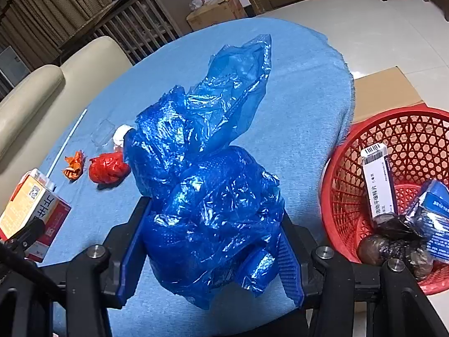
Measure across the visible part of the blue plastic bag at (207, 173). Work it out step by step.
True size ≈ 6.0 cm
Opposite edges: (135, 179), (263, 169)
Size in pixels = √((263 − 135)² + (179 − 169)²) = 128 px
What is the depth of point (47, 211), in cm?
20.4
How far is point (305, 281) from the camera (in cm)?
6.5
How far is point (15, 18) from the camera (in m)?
2.955
